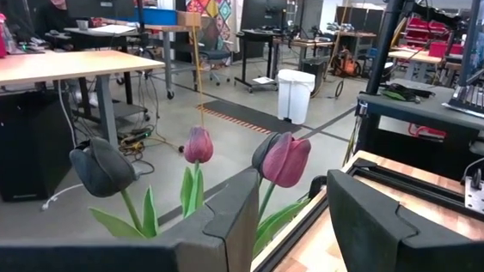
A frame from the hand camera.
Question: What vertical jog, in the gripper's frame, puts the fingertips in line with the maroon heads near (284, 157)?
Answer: 1.7 in down

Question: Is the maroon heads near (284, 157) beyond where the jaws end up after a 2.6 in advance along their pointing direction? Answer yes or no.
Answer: yes

